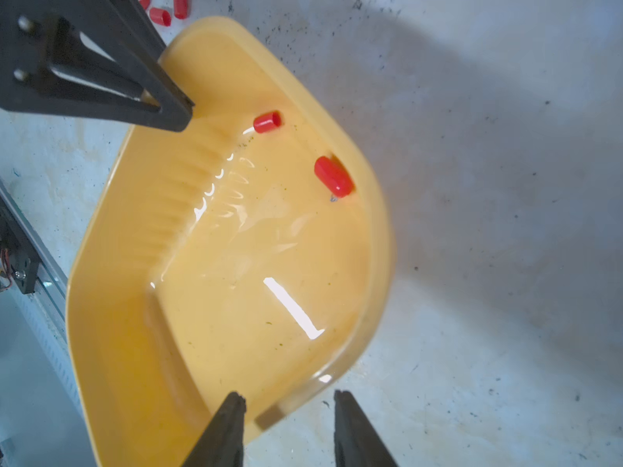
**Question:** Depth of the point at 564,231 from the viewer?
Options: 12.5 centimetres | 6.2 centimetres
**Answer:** 12.5 centimetres

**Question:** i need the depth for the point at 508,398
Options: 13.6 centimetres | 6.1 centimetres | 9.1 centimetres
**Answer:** 13.6 centimetres

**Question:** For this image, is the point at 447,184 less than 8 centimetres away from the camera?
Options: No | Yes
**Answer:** No

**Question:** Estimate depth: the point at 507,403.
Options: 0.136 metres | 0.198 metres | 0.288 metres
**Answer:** 0.136 metres

